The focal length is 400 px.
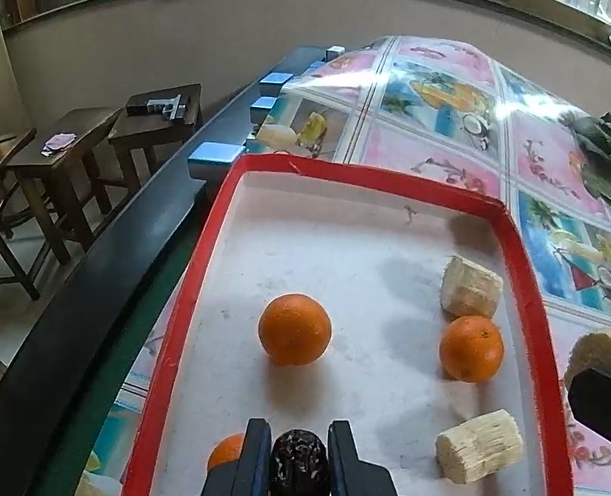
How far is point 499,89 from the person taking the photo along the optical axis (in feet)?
1.369

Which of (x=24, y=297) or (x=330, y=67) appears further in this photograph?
(x=24, y=297)

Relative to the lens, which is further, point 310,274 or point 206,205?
point 206,205

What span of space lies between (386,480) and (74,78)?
5.631 feet

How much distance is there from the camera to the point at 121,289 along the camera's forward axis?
237 mm

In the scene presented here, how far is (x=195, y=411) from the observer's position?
0.173 metres

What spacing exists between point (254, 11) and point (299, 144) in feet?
3.461

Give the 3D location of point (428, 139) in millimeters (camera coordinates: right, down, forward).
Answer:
(106, -98, 332)

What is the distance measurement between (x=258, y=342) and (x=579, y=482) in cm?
19.7

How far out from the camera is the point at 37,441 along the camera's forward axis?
0.161 meters

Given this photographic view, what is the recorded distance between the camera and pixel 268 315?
18.2 cm

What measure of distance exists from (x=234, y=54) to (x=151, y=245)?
114.7 cm

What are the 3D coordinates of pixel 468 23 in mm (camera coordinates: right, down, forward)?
(470, -692, 986)

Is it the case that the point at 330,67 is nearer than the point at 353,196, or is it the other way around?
the point at 353,196

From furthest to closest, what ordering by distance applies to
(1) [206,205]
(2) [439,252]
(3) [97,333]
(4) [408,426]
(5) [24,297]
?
(5) [24,297]
(1) [206,205]
(2) [439,252]
(3) [97,333]
(4) [408,426]

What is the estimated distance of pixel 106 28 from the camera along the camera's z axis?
1181 millimetres

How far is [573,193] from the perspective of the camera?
0.345 m

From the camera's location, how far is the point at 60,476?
15.2cm

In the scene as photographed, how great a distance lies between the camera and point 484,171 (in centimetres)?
32.6

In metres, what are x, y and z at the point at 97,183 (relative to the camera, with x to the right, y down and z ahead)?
(-0.764, -0.271, 1.340)

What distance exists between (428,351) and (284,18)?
1.198 m

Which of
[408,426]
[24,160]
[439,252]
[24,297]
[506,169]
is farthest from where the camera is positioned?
[24,297]

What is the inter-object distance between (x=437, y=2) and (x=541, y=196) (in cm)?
95.3
